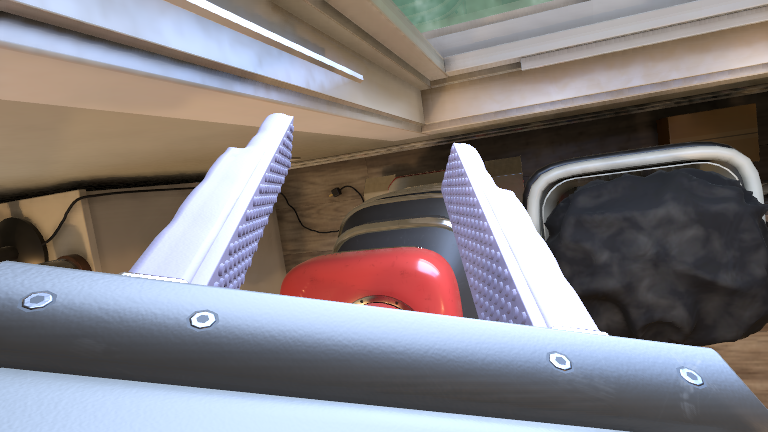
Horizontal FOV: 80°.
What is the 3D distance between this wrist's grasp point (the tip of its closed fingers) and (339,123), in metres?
0.394

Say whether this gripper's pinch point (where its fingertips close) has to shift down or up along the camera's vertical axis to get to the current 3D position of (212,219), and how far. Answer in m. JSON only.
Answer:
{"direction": "down", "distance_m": 0.029}

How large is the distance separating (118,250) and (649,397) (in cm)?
122.7

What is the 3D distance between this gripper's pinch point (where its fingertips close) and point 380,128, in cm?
52.3

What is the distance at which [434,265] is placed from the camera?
0.764 m

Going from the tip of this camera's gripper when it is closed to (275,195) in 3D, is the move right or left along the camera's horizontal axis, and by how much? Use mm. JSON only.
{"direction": "left", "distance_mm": 36}

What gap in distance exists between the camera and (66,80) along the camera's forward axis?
24.6 centimetres

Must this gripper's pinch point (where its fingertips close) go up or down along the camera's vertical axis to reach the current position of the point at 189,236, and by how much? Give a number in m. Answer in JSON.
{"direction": "down", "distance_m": 0.033}

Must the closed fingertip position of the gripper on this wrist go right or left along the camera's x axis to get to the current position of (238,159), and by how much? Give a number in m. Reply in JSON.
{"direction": "left", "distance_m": 0.041}

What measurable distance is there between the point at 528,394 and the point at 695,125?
1432mm

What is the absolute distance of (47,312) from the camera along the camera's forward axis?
6.7 centimetres

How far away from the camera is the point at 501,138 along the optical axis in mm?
1488

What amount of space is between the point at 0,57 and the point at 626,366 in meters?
0.261

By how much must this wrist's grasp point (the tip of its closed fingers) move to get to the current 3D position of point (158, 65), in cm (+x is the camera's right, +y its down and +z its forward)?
(-12.7, -6.1, 6.3)

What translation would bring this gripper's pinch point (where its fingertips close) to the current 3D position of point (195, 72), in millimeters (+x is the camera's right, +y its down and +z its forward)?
(-118, -66, 93)

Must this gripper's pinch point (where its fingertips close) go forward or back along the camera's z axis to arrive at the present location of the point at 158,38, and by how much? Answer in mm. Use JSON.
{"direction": "forward", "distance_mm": 49}

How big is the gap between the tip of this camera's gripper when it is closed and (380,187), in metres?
1.280

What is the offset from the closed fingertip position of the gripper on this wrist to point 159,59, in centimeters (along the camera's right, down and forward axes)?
(-12.7, -6.5, 6.5)

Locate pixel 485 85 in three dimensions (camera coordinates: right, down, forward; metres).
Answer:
(0.191, -0.246, 0.858)

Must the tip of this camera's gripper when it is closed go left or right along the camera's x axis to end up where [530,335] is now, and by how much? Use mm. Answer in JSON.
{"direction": "right", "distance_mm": 32}
